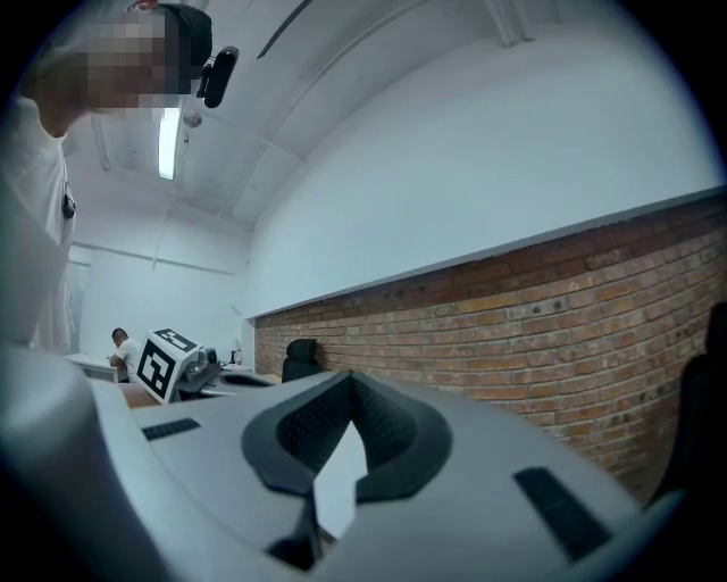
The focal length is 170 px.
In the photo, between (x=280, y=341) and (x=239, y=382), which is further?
(x=280, y=341)

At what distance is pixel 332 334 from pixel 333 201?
0.900 m

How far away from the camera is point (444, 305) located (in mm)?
687

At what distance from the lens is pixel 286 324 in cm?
151.7

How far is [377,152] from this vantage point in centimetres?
90.0

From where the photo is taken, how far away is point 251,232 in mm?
2486

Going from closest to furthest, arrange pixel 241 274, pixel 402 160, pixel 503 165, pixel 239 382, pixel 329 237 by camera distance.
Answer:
pixel 239 382 → pixel 503 165 → pixel 402 160 → pixel 329 237 → pixel 241 274

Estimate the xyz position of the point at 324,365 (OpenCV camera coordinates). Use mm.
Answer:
(-257, 520, 1103)

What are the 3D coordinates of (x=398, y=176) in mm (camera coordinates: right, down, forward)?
(184, -573, 773)

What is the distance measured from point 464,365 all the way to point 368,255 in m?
0.638

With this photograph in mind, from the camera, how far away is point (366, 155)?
3.160ft

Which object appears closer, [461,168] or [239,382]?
[239,382]

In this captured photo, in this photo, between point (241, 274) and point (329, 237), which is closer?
point (329, 237)

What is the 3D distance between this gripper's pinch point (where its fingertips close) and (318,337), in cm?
116.2

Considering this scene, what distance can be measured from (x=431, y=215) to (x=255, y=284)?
6.787 ft

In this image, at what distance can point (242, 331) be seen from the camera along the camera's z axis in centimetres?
201.3

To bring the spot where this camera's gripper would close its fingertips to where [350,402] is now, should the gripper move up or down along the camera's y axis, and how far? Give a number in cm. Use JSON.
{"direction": "down", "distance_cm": 2.1}

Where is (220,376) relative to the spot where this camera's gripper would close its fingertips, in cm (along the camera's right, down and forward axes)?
(-19.1, 7.0, 7.9)

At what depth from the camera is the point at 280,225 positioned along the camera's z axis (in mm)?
1683

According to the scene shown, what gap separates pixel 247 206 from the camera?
212.2cm

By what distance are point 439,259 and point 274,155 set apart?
2099mm

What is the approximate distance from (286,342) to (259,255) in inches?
48.63

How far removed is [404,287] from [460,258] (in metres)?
0.313

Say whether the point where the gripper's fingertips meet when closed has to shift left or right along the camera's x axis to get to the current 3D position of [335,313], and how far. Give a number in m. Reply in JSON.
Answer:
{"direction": "left", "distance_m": 0.166}

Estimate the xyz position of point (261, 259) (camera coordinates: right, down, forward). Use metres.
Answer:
(-1.216, -0.360, 1.902)

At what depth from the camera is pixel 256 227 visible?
2.439 meters

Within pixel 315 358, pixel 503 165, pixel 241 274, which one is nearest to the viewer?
pixel 503 165
